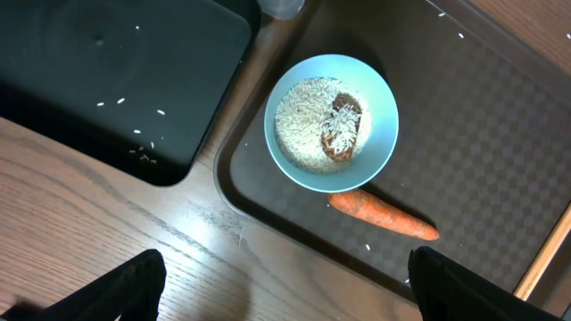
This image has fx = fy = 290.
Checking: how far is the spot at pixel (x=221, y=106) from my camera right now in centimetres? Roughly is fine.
28 cm.

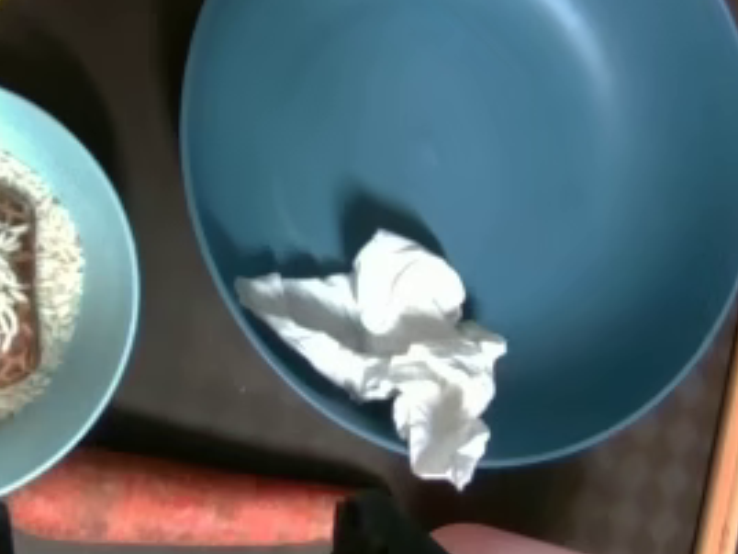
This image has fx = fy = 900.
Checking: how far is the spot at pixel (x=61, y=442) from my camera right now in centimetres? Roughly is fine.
24 cm.

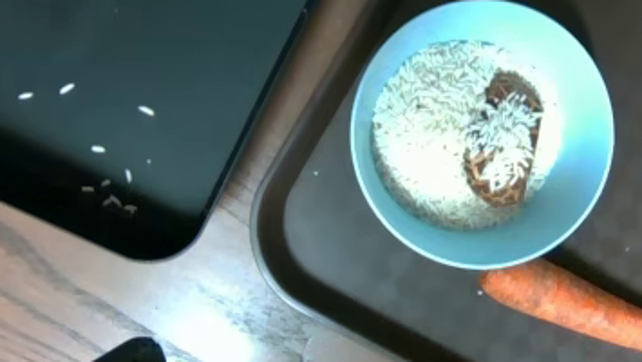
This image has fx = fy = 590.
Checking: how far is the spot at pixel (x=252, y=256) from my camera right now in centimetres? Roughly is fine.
31 cm.

